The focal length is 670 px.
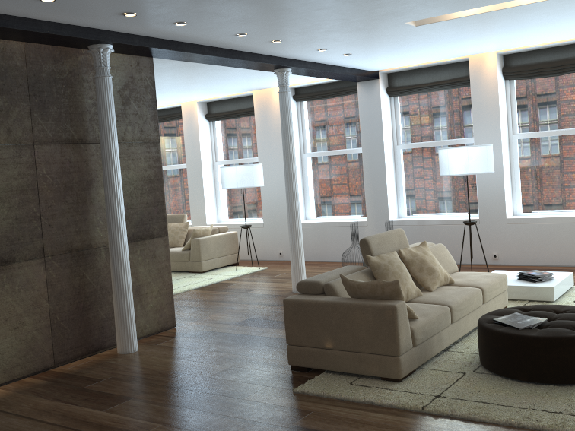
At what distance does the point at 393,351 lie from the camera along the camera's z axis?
4.88 m

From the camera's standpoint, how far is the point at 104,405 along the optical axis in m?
4.96

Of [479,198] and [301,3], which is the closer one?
[301,3]

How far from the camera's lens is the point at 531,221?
9.35 metres

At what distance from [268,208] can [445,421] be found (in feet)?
26.2

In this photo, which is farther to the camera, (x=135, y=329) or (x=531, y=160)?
(x=531, y=160)

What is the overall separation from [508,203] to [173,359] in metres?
5.68

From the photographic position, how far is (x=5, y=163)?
18.7 feet

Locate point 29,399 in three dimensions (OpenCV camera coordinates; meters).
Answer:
(-1.99, 1.42, 5.24)

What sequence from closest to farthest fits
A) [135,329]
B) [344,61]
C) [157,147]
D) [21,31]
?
1. [21,31]
2. [135,329]
3. [157,147]
4. [344,61]

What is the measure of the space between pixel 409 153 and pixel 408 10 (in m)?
4.59

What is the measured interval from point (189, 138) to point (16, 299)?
7404 mm

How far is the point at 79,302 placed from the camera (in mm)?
6296

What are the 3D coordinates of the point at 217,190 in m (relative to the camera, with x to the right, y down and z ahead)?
(-1.36, -0.49, 13.01)

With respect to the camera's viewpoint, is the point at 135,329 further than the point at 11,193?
Yes

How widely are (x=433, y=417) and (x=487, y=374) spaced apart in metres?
0.88

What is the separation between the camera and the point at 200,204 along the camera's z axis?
12.8m

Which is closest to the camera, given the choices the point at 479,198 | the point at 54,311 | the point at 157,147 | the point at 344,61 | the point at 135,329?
the point at 54,311

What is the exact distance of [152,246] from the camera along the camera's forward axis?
7.06 m

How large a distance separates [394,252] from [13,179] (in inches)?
134

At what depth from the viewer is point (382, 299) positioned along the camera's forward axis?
16.5 feet

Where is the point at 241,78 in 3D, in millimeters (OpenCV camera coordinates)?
(-682, -2031, 9952)

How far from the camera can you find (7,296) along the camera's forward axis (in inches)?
225
